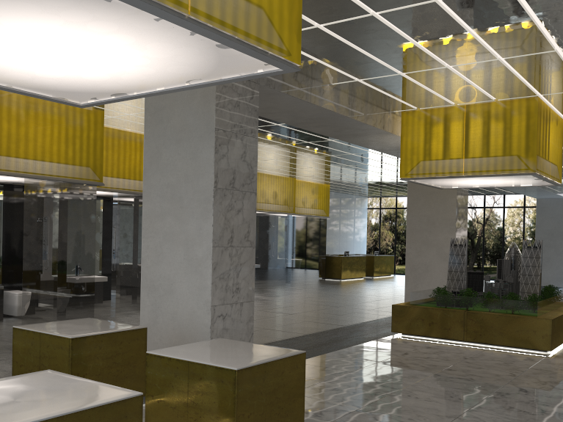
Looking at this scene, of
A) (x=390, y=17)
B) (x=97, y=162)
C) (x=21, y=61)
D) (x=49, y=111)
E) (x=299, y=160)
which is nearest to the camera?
(x=21, y=61)

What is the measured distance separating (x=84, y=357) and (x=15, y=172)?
7.62m

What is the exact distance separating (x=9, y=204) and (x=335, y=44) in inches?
429

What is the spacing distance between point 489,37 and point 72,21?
27.6 feet

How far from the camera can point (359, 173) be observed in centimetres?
3327

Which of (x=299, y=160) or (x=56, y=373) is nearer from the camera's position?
(x=56, y=373)

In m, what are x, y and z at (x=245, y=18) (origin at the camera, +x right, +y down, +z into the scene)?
(-0.31, -1.60, 5.36)

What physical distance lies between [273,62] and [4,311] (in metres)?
14.3

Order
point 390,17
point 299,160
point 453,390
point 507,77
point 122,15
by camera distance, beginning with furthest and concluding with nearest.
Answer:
1. point 299,160
2. point 507,77
3. point 453,390
4. point 390,17
5. point 122,15

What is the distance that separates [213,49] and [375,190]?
39.4 m

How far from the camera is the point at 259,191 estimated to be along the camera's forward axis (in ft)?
107

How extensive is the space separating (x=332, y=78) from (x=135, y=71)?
816cm

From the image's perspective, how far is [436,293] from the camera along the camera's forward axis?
1877 cm

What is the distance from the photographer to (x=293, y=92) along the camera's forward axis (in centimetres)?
1298

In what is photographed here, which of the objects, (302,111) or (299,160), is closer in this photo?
(302,111)

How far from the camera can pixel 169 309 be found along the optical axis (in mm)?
10943

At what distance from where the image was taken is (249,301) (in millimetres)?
11547

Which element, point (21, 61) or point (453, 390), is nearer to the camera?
point (21, 61)

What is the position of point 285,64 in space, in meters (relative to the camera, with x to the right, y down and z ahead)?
(0.03, -1.34, 5.95)

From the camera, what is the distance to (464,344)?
16.7 meters

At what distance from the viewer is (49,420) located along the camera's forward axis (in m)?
4.36

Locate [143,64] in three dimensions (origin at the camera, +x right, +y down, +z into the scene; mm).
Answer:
(-1296, -1389, 5881)

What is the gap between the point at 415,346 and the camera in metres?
16.0
